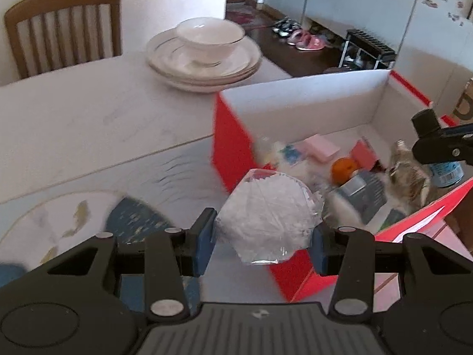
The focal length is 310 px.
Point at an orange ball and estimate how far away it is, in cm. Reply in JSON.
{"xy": [343, 168], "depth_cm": 38.3}
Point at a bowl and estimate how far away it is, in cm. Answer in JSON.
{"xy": [219, 43], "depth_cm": 51.4}
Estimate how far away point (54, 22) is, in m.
0.918
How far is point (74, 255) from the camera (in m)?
0.076
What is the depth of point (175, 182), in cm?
37.1
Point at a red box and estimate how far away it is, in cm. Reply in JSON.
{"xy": [345, 107], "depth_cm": 45.3}
